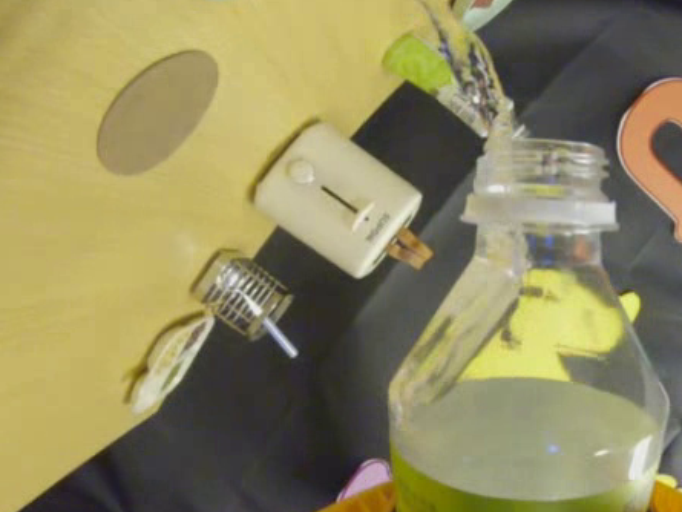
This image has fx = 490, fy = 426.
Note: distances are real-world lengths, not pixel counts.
Estimate the distance that separates the spot at pixel 569,469 and the spot at pixel 279,75.
The real-world distance between the spot at pixel 569,469 and the spot at pixel 279,75 is approximately 44.7cm.

Estimate the distance that separates the spot at pixel 659,295 and the bottle at 526,439.
The real-world distance between the spot at pixel 659,295 and the bottle at 526,439 is approximately 94.0cm.

Estimate the distance that separates the spot at pixel 235,3 and the spot at pixel 535,128.
The real-world distance between the spot at pixel 235,3 and the spot at pixel 535,128 is approximately 63.5cm.

Estimate the distance that separates the spot at pixel 316,489 and the spot at pixel 207,489.
The real-world distance between the spot at pixel 316,489 and the spot at pixel 207,489 is approximately 23.6cm.

